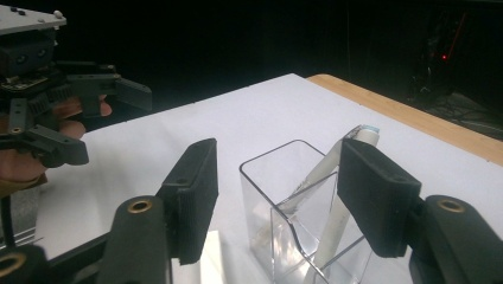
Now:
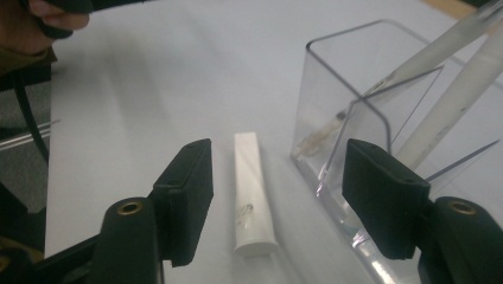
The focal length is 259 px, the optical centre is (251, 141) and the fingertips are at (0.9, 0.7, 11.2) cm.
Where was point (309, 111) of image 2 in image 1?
[260, 207]
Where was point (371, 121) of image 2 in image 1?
[284, 222]
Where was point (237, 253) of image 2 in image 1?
out of view
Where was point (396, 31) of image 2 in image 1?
[306, 147]
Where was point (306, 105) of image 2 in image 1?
[258, 202]
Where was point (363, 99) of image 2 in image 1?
[276, 207]
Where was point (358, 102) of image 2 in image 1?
[273, 209]
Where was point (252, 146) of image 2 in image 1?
[214, 242]
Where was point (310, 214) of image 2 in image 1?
out of view
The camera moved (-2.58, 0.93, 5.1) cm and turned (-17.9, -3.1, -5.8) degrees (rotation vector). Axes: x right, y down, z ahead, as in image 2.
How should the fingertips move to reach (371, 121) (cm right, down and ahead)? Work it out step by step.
Match in image 1: (284, 222)
Lens distortion: small
With the camera's turn undone = (284, 222) rotated by (17.9, 3.1, 5.8) degrees = (292, 142)
Shift in x = 292 - 371 = -79 px
Pixels from centre = 292 - 251 = 41 px
Depth = (focal length * move right - pixels from centre * move ahead) / shift = (259 * (-2.58) - 41 * 5.1) / (-79) = (-668.22 - 209.1) / (-79) = -877.32 / (-79) = 11.1 cm
Right of the camera = (x - centre x) * depth / focal length = (371 - 251) * 11.1 / 259 = 5.1 cm
Down from the camera = (y - centre y) * depth / focal length = (121 - 141) * 11.1 / 259 = -0.9 cm
From the fingertips = (right, down, depth) - fingertips = (5.1, -0.9, 11.1) - (0.9, 0.7, 11.2) = (4.2, -1.6, -0.1) cm
Between the fingers? maybe
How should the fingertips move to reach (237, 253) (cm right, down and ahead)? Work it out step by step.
Match in image 1: out of view, so can't triangulate
Depth by eye ≈ 15.8 cm
Right of the camera = (x - centre x) * depth / focal length = (237 - 251) * 15.8 / 259 = -0.9 cm
Down from the camera = (y - centre y) * depth / focal length = (253 - 141) * 15.8 / 259 = 6.8 cm
From the fingertips = (right, down, depth) - fingertips = (-0.9, 6.8, 15.8) - (0.9, 0.7, 11.2) = (-1.8, 6.1, 4.6) cm
Between the fingers? no
